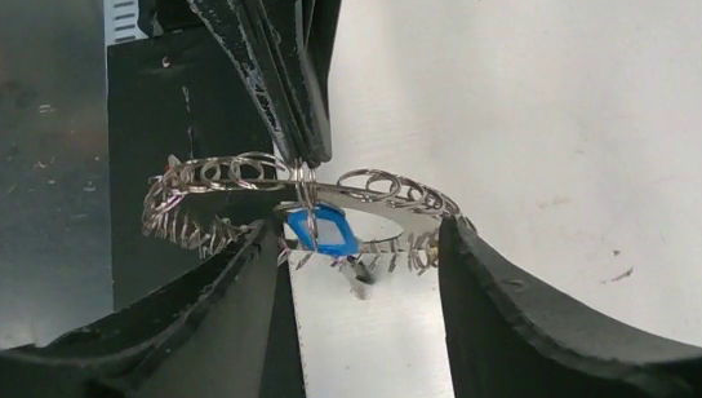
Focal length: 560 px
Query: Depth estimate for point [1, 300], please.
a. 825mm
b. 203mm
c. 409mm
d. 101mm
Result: c. 409mm
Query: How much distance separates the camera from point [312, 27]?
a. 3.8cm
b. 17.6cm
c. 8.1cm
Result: b. 17.6cm
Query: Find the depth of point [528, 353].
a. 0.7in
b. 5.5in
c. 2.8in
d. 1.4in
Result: c. 2.8in
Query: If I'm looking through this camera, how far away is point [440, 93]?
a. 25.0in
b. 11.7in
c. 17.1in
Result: c. 17.1in
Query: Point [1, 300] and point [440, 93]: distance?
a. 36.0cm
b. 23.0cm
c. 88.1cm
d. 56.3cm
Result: a. 36.0cm
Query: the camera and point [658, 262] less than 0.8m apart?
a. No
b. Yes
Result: b. Yes
